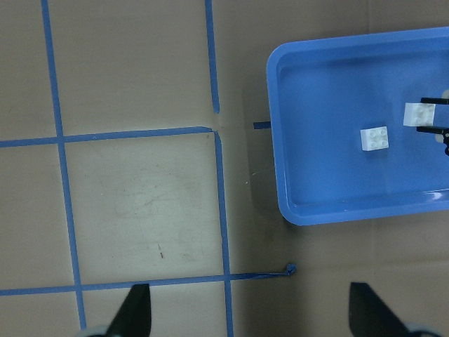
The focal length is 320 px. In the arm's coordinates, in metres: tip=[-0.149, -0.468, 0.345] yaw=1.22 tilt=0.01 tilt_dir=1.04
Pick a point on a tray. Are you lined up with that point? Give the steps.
Tray: at (337, 87)
Spot straight below the gripper: (232, 182)
Error right in the image ≈ 0.163 m
Error up in the image ≈ 0.145 m
Image right, in the arm's axes = (cos(yaw), sin(yaw)) = (cos(1.22), sin(1.22)) = (0.344, 0.939)
Image up, in the arm's axes = (-sin(yaw), cos(yaw)) = (-0.939, 0.344)
Move = error right × image right + error up × image up = 0.163 × (0.344, 0.939) + 0.145 × (-0.939, 0.344) = (-0.080, 0.203) m
Target = tip + move = (-0.149, -0.468) + (-0.080, 0.203) = (-0.229, -0.265) m
Distance to move = √((-0.080)² + 0.203²) = 0.218 m
Lined up (within 0.02 m)? 0.218 ≥ 0.02, so no
